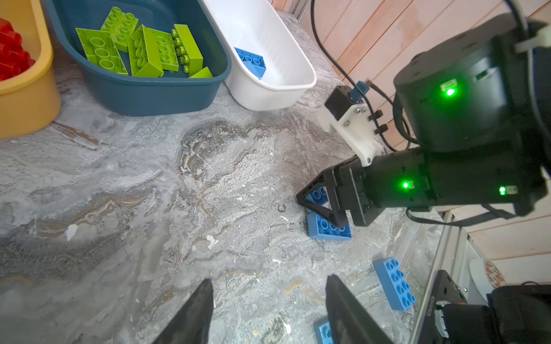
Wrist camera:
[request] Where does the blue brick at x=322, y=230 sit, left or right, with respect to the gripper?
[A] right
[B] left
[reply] A
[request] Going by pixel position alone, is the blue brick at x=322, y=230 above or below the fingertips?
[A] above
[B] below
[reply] A
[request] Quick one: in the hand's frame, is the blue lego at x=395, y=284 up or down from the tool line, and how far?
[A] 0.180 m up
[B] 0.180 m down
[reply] B
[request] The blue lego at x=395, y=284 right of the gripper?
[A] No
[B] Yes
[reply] B
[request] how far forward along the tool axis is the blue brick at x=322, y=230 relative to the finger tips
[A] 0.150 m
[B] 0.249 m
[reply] A
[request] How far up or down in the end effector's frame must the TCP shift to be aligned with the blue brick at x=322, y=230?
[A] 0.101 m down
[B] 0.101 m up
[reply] A
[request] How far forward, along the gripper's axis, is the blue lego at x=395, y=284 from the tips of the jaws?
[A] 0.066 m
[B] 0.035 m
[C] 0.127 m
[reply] C
